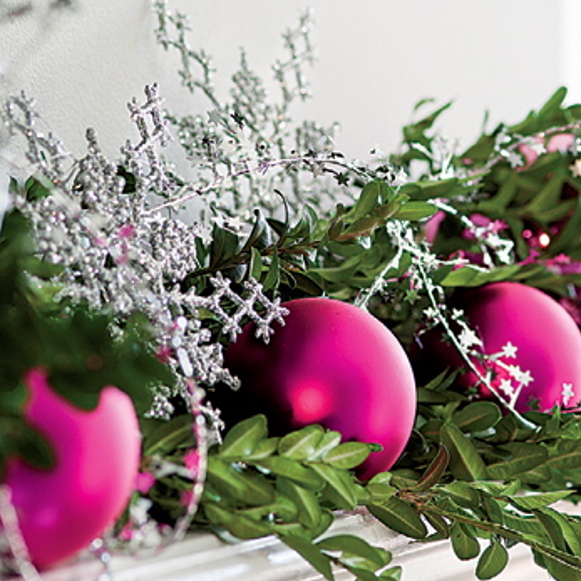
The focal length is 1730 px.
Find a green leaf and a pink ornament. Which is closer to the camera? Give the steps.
Green leaf: pixel (355, 550), depth ≈ 66.2 cm
Pink ornament: pixel (74, 471), depth ≈ 55.6 cm
Depths: 55.6 < 66.2
Closer: pink ornament
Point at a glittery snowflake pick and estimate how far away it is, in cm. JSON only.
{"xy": [257, 124], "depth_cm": 85.7}
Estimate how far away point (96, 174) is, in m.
0.680
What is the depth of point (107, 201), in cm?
67.2
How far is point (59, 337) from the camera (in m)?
0.557
